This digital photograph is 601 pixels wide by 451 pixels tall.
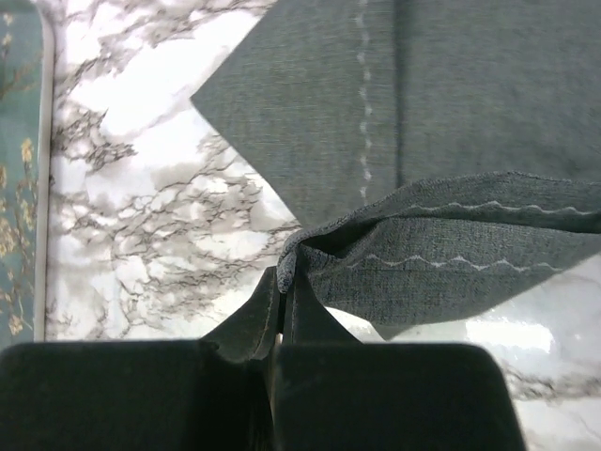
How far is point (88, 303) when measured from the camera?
15.76 inches

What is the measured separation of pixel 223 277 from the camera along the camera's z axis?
0.333m

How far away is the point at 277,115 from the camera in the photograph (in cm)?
27.7

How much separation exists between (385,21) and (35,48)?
0.379 m

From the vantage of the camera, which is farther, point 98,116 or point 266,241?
point 98,116

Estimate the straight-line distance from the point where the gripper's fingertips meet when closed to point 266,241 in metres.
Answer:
0.167

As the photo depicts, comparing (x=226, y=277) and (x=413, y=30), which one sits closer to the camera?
(x=413, y=30)

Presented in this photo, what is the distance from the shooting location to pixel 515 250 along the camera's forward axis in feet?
0.596

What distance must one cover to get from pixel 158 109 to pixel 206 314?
19.8cm

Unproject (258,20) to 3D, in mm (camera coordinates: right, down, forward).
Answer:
(-37, -171, 301)

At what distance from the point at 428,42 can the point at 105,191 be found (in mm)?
329

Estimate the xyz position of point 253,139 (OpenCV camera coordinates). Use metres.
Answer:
(-0.039, -0.068, 0.284)

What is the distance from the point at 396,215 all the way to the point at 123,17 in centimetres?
34.7

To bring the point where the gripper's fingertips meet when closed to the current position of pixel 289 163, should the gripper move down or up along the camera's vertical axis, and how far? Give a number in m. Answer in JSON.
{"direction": "up", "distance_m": 0.068}

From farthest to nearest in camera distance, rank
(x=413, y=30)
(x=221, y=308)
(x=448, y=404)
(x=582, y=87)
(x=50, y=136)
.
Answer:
(x=50, y=136) → (x=221, y=308) → (x=413, y=30) → (x=582, y=87) → (x=448, y=404)

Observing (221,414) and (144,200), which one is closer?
(221,414)

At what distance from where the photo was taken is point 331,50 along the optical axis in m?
0.253

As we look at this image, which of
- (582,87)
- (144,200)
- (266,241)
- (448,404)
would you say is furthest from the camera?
(144,200)

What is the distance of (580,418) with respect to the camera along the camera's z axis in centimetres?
23.9

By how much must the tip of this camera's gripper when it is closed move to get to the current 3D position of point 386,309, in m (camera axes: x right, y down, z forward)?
(0.047, 0.021, 0.034)

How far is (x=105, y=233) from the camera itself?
382mm

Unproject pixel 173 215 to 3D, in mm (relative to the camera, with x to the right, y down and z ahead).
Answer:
(-123, -11, 348)

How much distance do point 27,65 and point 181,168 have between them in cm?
23.3

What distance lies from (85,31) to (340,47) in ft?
0.938

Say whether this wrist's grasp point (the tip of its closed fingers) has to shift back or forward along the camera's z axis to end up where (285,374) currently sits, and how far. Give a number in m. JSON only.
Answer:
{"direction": "back", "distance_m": 0.116}

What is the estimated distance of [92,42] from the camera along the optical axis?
1.213 ft

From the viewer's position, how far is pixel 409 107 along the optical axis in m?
0.259
